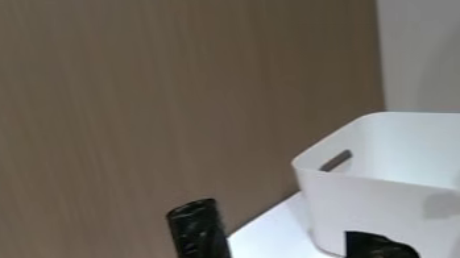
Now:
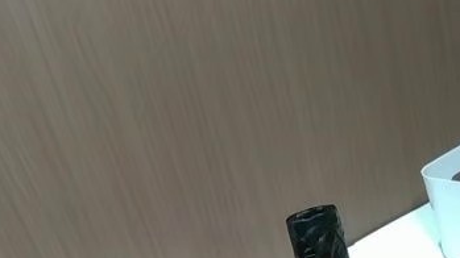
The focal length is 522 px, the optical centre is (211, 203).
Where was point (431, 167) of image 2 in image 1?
[301, 159]
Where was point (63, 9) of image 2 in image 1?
out of view
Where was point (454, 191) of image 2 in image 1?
[324, 181]
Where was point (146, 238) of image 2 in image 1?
[13, 241]
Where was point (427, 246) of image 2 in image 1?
[299, 235]
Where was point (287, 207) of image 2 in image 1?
[164, 201]
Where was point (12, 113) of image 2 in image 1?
out of view
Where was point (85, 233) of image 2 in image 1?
out of view
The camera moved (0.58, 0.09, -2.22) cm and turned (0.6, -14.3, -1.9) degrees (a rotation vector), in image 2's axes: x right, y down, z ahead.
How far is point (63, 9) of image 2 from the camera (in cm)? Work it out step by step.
In image 1: out of view, so can't triangulate
Depth ≈ 50.3 cm
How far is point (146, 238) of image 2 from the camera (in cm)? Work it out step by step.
In image 1: (13, 241)
Lens distortion: small
With the camera's turn undone = (13, 241) rotated by (-0.6, 14.3, 1.9) degrees = (151, 240)
Disparity in x = 151 - 146 = 5 px, too small to triangulate
Depth ≈ 58.4 cm
